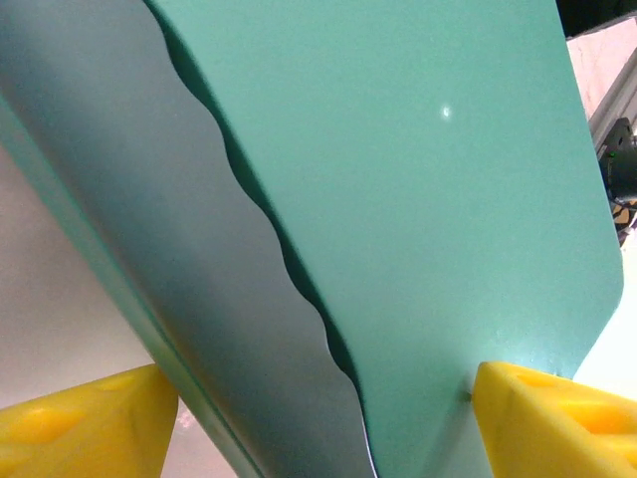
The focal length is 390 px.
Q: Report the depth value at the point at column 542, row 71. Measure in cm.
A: 12.6 cm.
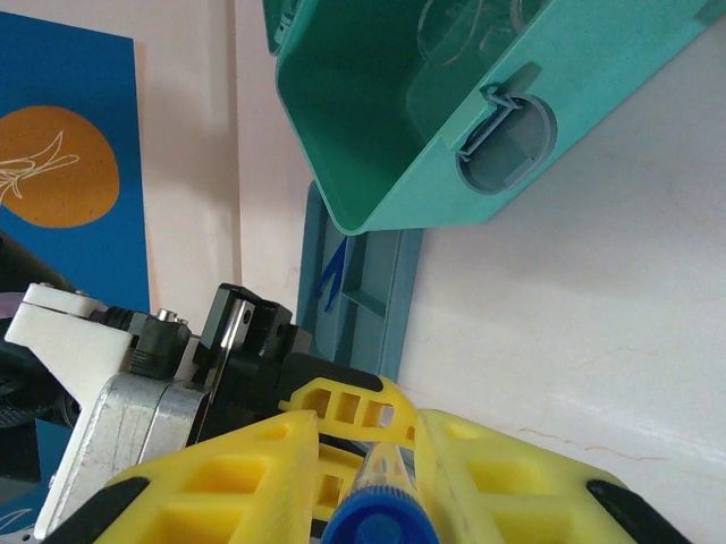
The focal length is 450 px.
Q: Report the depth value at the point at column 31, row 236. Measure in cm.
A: 58.7 cm.
